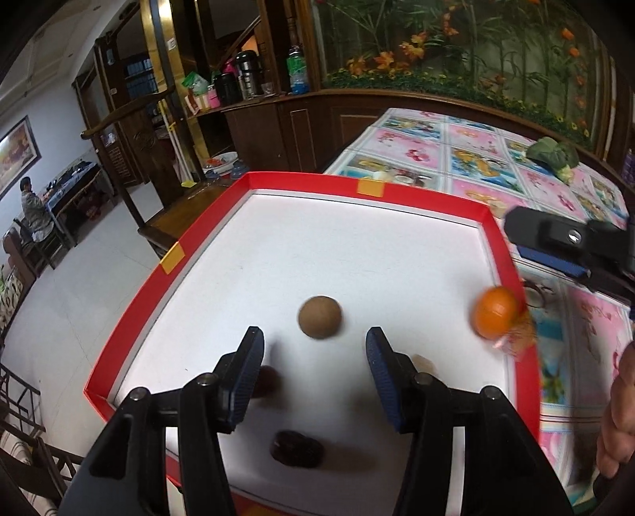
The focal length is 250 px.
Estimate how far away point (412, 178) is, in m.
0.283
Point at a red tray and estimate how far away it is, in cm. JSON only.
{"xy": [127, 337], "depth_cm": 12.6}
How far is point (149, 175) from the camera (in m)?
0.756
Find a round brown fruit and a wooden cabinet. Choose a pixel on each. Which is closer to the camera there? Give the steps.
Round brown fruit: pixel (320, 316), depth ≈ 13.1 cm
Wooden cabinet: pixel (278, 131), depth ≈ 125.6 cm
Compare the depths: 13.1 < 125.6
Answer: round brown fruit
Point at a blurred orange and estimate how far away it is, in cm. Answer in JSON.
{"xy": [496, 314], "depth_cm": 11.5}
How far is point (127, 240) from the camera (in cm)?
171.4
